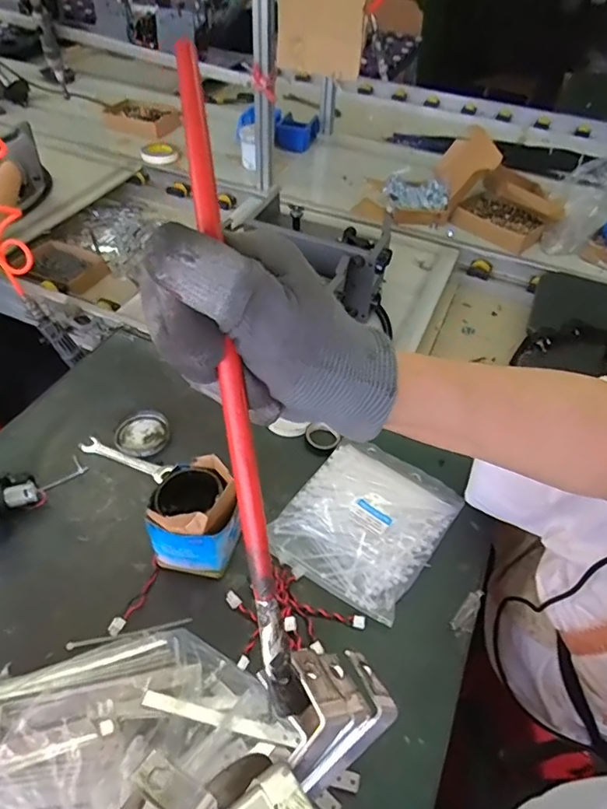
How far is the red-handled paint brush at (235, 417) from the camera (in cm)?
20.6
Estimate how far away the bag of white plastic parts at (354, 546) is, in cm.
74.8
